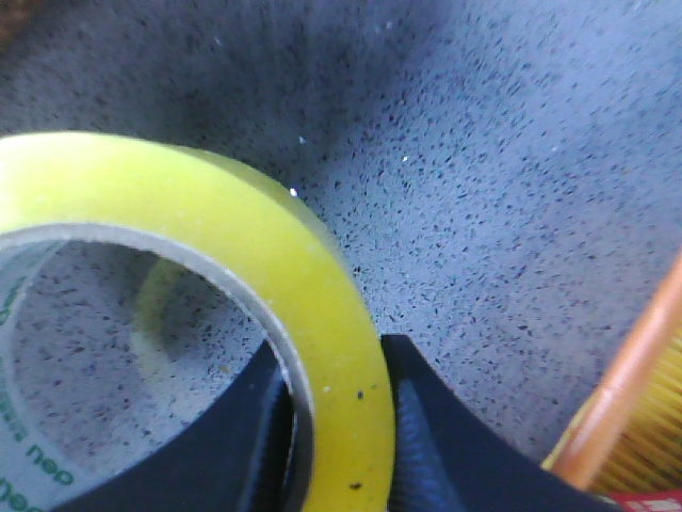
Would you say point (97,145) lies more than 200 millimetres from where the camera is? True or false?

False.

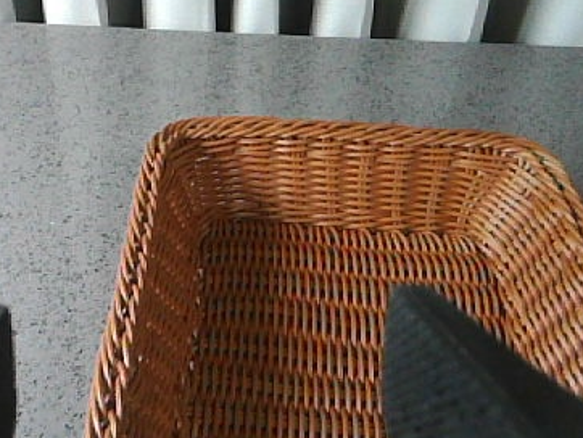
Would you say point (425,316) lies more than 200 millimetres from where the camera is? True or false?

False.

